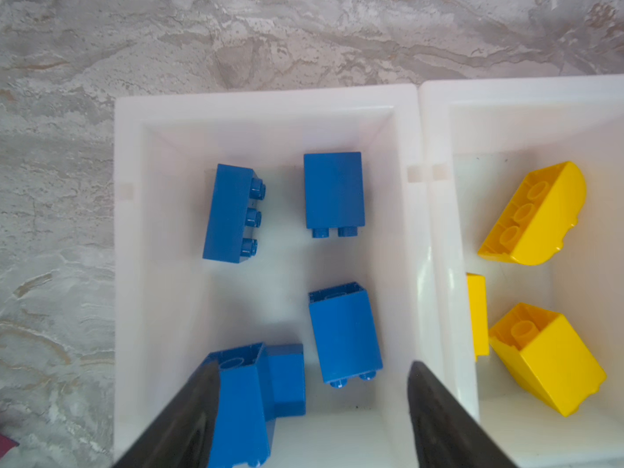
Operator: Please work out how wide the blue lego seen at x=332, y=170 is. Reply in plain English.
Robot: A gripper closing on the blue lego seen at x=332, y=170 needs an opening of about 31 mm.
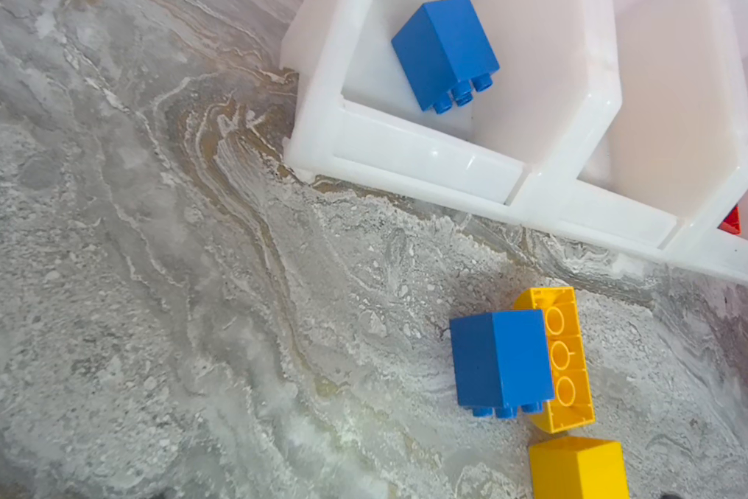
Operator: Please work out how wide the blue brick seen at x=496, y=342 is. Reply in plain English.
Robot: A gripper closing on the blue brick seen at x=496, y=342 needs an opening of about 43 mm.
